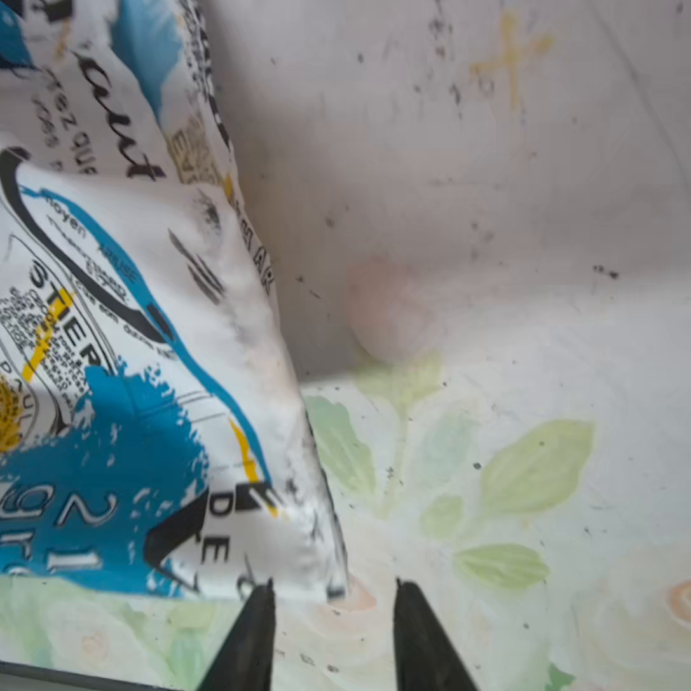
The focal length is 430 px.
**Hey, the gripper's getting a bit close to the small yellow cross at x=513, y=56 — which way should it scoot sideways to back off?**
left

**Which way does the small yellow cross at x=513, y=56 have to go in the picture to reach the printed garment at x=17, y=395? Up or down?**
down

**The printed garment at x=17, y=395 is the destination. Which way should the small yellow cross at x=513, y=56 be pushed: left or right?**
left

